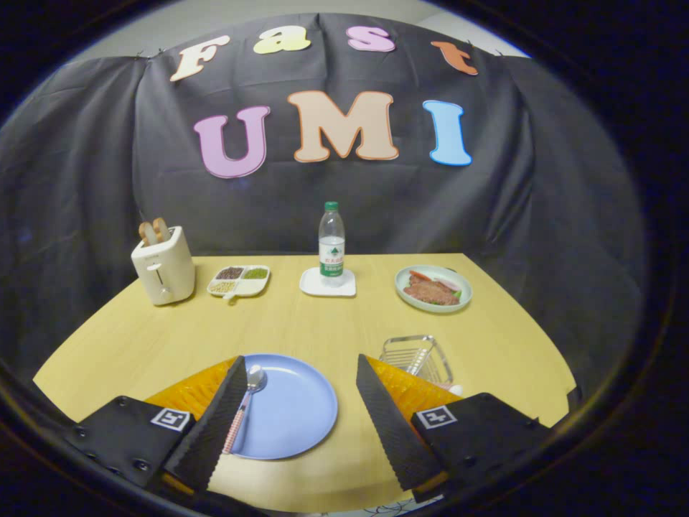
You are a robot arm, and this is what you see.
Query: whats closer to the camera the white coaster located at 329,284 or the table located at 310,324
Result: The table
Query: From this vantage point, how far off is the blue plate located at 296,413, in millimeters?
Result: Approx. 246 mm
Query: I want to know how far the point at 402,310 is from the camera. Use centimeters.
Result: Approx. 49.6 cm
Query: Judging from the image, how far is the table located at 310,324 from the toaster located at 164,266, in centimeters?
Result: Approx. 36.8 cm
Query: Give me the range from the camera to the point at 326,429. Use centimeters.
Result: Approx. 21.8 cm
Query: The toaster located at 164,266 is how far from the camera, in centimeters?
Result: Approx. 42.5 cm
